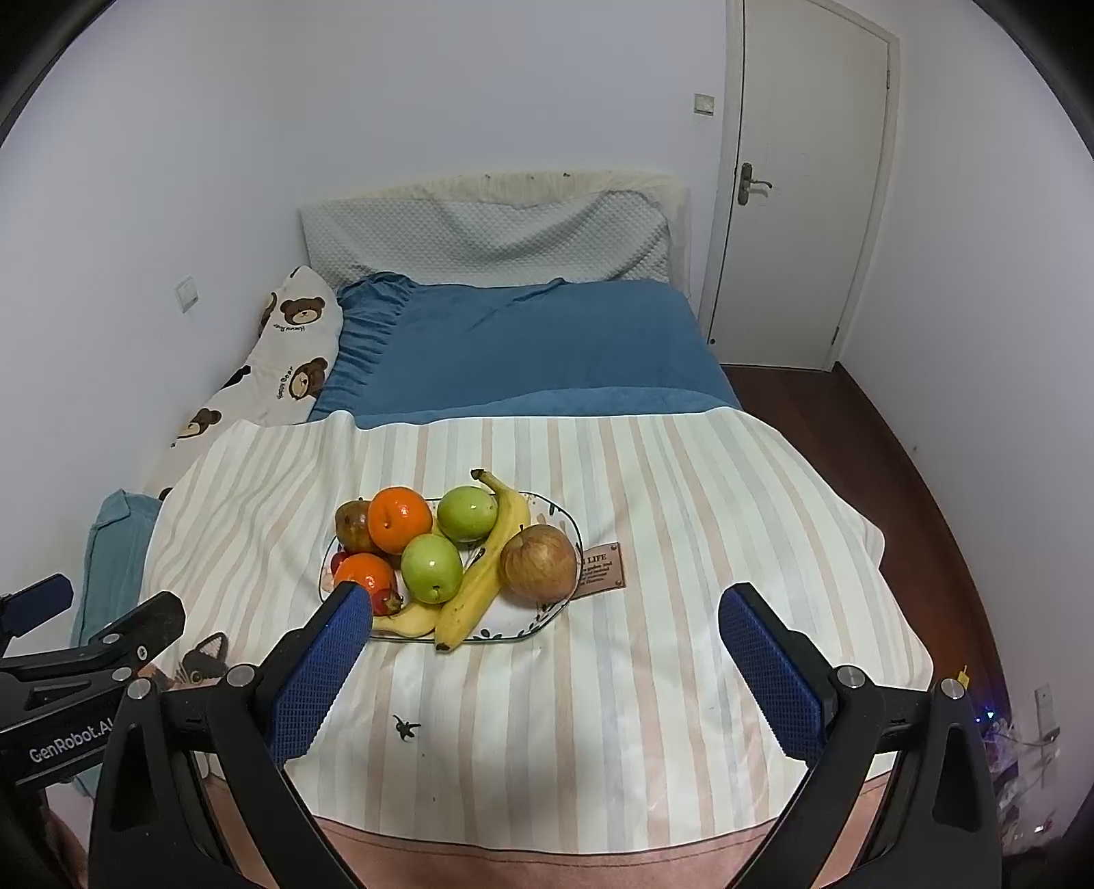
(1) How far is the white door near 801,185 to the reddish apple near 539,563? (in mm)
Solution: Straight line: 1928mm.
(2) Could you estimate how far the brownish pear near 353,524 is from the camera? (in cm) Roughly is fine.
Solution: Somewhere near 38cm.
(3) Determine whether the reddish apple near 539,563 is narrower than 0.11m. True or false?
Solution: true
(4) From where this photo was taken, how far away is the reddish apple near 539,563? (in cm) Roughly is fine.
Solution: Roughly 33cm from the viewpoint.
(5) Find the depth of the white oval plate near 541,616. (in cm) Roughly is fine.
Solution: About 35cm from the camera.
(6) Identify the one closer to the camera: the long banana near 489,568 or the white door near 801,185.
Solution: The long banana is nearer the lens.
